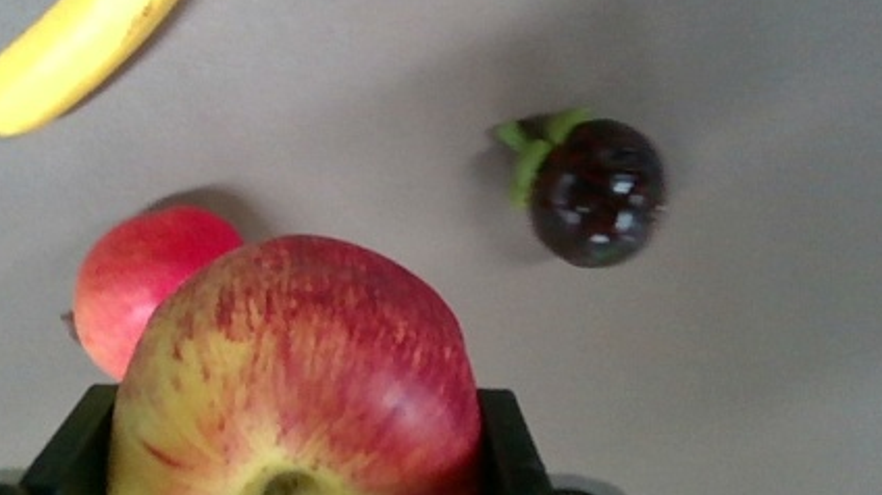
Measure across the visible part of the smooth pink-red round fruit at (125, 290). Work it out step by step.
Physical size: about 7.4 cm
Edges: (80, 342), (201, 207)
Apparent size = sqrt((201 - 80)^2 + (342 - 207)^2) = 181 px
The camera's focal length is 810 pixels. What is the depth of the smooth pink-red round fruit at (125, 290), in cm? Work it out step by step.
Depth = focal length * physical size / apparent size = 810 * 7.4 / 181 = 33.1 cm
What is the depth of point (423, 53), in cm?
35.7
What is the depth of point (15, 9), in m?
0.362
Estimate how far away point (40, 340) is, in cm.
40.6
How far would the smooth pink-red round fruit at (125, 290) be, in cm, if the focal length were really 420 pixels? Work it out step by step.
Depth = focal length * physical size / apparent size = 420 * 7.4 / 181 = 17.2 cm
